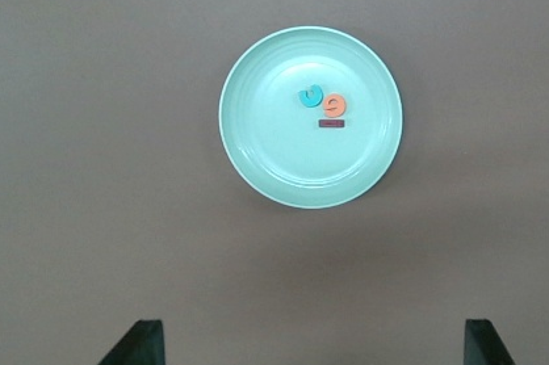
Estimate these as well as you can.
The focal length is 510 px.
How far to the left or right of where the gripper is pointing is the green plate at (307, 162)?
Roughly 3.5 centimeters to the left for the green plate at (307, 162).
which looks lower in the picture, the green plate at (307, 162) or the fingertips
The fingertips are lower in the picture.
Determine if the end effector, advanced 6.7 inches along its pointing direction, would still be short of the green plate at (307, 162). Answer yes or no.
Yes
